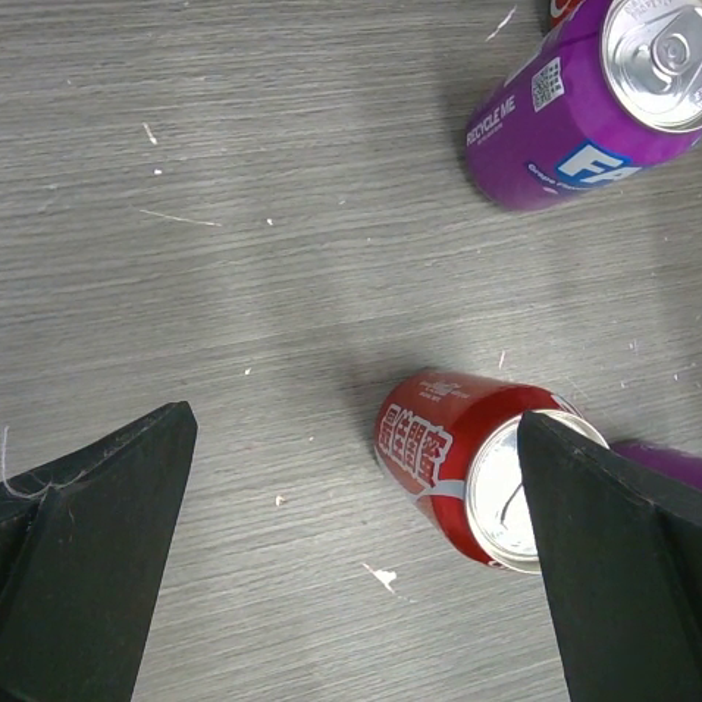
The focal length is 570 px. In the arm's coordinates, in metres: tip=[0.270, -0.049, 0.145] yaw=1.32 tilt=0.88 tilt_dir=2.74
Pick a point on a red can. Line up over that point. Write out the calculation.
Red can: pixel (473, 467)
Where the gripper would land: (305, 384)
Offset right in the picture ~ 0.042 m
Offset up in the picture ~ -0.019 m
Picture right, in the arm's axes = (cos(yaw), sin(yaw)) = (cos(1.32), sin(1.32)) = (0.248, 0.969)
Picture up, in the arm's axes = (-sin(yaw), cos(yaw)) = (-0.969, 0.248)
Move = offset right * picture right + offset up * picture up = 0.042 * (0.248, 0.969) + (-0.019) * (-0.969, 0.248) = (0.029, 0.036) m
Target = tip + move = (0.270, -0.049) + (0.029, 0.036) = (0.299, -0.013) m
Length of the move = sqrt(0.029**2 + 0.036**2) = 0.046 m
Lined up before the move (within 0.02 m)? 0.046 >= 0.02, so no
